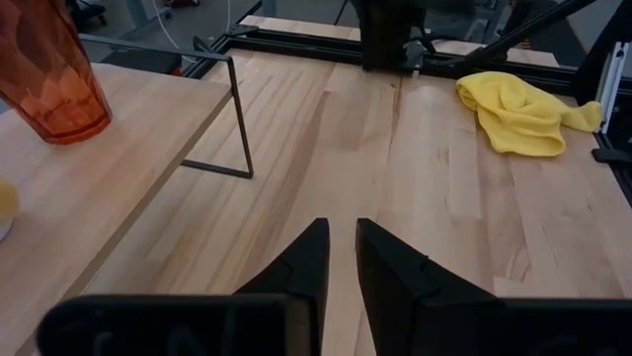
> Horizontal alignment with the orange mug located at (51,90) requires moving which way, left or right?
left
> How far must the jaws travel forward to reach the level of the orange mug located at (51,90)? Answer in cm. Number only.
16.1
